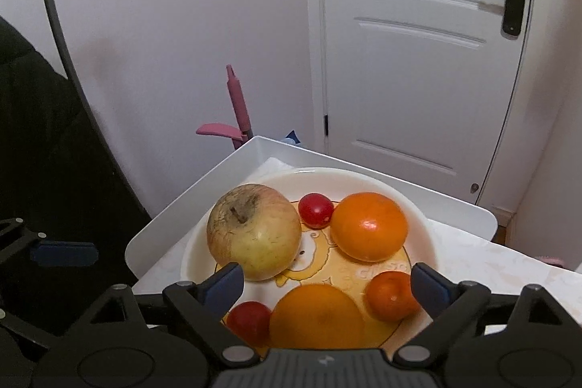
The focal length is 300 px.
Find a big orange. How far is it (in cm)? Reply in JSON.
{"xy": [369, 225], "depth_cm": 21.4}
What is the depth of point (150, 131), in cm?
64.7
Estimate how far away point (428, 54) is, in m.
0.930
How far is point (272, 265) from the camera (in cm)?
19.8
